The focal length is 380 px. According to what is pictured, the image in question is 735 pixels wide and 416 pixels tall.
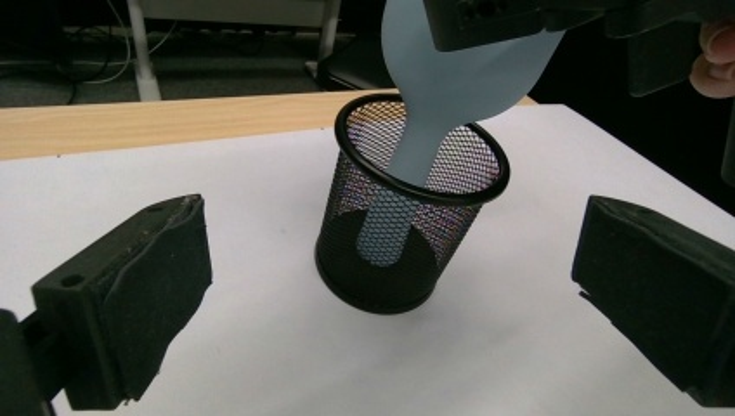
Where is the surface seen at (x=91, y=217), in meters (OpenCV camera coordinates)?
(-0.168, 0.006, 0.227)

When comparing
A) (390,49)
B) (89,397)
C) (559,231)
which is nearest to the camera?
(89,397)

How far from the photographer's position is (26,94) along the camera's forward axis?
4.103 ft

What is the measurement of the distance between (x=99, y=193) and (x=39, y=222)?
0.036 metres

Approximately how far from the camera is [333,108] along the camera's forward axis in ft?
1.405

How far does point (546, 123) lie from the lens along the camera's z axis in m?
0.481

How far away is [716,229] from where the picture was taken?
38.8 cm

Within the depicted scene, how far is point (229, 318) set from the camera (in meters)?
0.202

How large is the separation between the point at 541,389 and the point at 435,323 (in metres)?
0.069

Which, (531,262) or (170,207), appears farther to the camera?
(531,262)

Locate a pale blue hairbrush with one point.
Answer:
(451, 78)

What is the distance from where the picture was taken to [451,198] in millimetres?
159

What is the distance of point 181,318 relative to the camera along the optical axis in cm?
7.8

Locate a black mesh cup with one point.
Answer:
(408, 260)

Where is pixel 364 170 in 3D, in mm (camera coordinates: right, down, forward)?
(-1, -16, 163)

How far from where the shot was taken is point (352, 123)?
0.673 feet

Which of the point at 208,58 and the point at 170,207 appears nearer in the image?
the point at 170,207

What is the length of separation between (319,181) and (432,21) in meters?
0.187

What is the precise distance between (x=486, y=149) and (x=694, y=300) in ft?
0.489
